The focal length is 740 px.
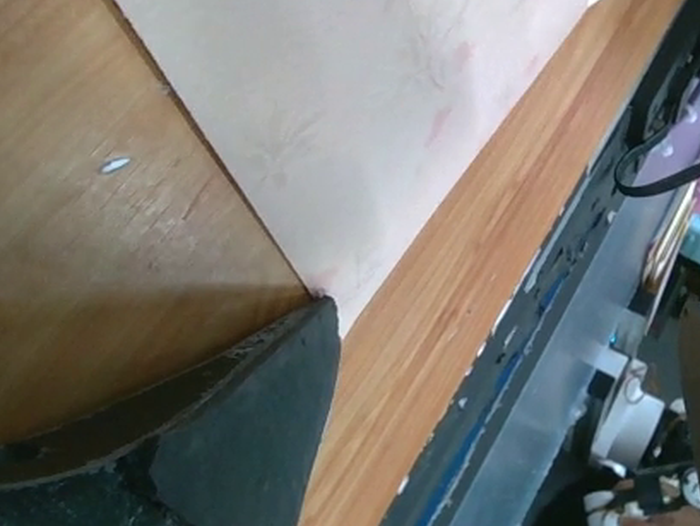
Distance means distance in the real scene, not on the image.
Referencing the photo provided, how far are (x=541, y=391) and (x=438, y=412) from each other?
0.21 metres

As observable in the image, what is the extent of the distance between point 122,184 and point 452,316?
157mm

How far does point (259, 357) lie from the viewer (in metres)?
0.11

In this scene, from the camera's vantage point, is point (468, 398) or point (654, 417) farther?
point (654, 417)

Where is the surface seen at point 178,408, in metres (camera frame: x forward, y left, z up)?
(0.095, 0.019, -0.017)

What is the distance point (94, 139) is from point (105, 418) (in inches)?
1.25

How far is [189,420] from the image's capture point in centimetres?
9.0

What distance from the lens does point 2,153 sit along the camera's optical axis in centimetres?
8.1

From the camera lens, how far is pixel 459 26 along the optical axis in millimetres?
150

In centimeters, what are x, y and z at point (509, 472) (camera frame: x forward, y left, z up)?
(49.8, -10.8, -14.2)

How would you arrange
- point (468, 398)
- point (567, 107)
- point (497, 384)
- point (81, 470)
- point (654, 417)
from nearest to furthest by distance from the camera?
point (81, 470), point (567, 107), point (468, 398), point (497, 384), point (654, 417)

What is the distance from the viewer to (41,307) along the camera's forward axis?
0.10 m

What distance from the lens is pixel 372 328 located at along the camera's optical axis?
184 mm

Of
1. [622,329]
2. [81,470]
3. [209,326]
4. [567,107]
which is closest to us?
[81,470]

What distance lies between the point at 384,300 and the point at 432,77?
58 millimetres

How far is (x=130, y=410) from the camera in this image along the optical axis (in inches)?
3.79

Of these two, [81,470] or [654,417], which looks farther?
[654,417]

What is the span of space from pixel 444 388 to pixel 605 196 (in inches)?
6.59

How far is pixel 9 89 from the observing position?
7.8 cm

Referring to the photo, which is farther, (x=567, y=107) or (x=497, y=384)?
(x=497, y=384)

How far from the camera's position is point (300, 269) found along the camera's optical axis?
14.1 centimetres

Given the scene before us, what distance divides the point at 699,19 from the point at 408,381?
271 mm

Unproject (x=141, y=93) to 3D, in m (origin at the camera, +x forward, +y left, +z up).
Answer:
(0.091, 0.023, 0.020)
